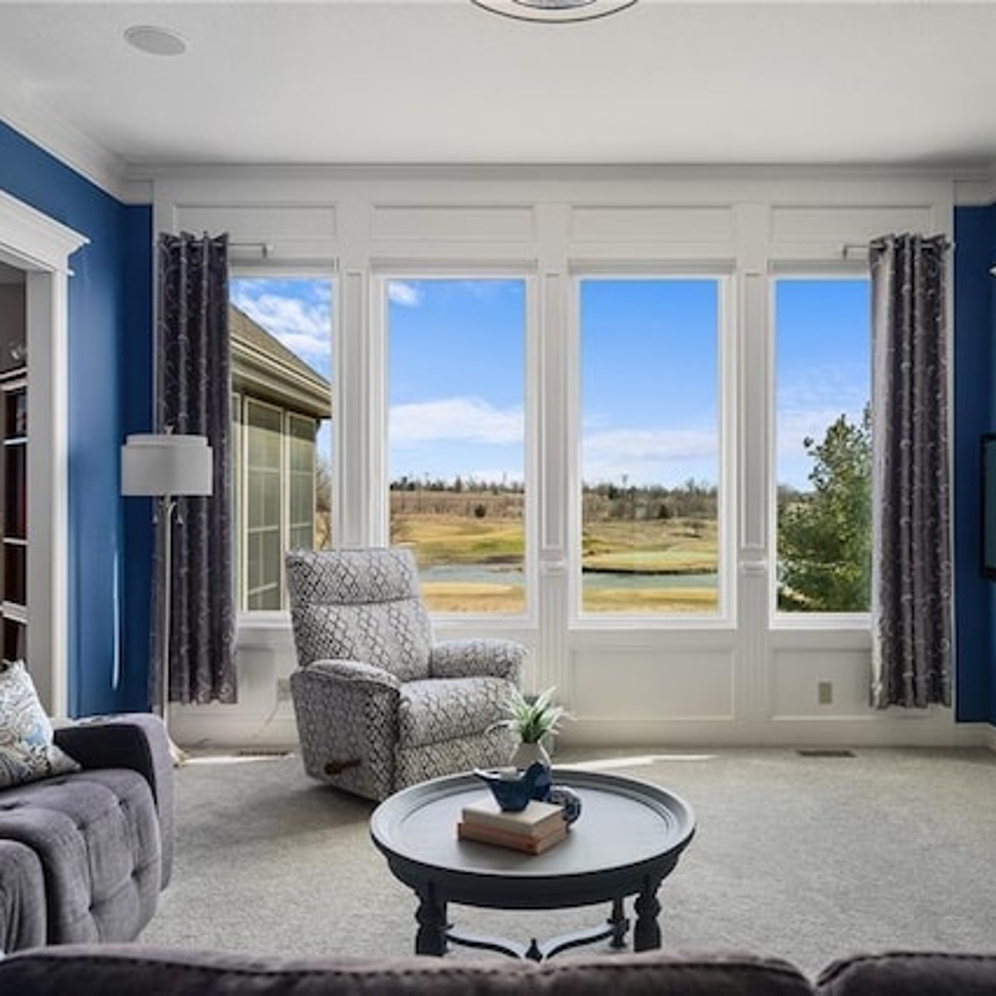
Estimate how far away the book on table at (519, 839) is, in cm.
234.0
